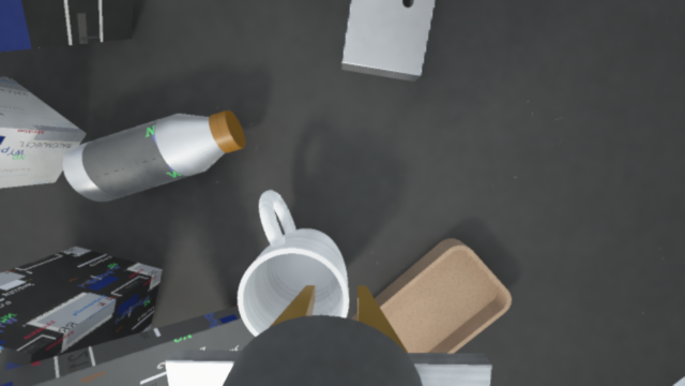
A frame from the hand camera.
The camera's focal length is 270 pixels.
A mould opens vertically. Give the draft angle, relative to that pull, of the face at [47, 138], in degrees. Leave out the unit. 0
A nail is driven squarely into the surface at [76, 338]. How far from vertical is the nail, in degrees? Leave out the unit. 90
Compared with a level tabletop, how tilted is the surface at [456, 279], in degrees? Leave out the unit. 0
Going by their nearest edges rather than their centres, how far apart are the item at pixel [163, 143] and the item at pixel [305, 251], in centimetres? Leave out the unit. 4.0
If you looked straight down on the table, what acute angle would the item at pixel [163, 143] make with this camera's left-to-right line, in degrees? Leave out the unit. 17
